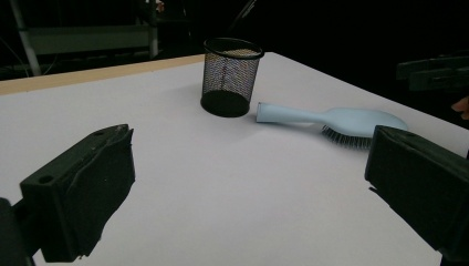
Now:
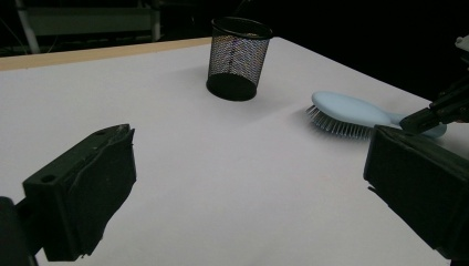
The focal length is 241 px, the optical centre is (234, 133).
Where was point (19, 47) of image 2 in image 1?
[20, 66]
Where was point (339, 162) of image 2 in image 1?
[329, 175]
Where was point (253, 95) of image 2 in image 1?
[246, 111]
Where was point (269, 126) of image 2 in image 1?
[261, 141]
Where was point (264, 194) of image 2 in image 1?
[256, 209]
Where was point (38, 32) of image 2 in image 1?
[38, 51]
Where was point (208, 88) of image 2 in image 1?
[202, 105]
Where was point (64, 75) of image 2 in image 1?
[63, 97]
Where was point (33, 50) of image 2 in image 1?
[34, 69]
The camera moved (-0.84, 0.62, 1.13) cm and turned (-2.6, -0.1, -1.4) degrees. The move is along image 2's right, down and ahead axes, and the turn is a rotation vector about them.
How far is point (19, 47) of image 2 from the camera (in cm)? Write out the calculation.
Same point in image 1: (20, 66)
Lens distortion: small
With the camera's turn undone = (20, 66) rotated by (2.6, 0.1, 1.4) degrees = (20, 49)
Disparity in y = 49 - 47 = 2 px, too small to triangulate
Depth ≈ 151.6 cm
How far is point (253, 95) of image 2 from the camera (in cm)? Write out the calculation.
Same point in image 1: (246, 111)
Lens distortion: small
With the camera's turn undone = (246, 111) rotated by (2.6, 0.1, 1.4) degrees = (247, 100)
Disparity in x = 247 - 253 = -6 px, too small to triangulate
Depth ≈ 38.1 cm
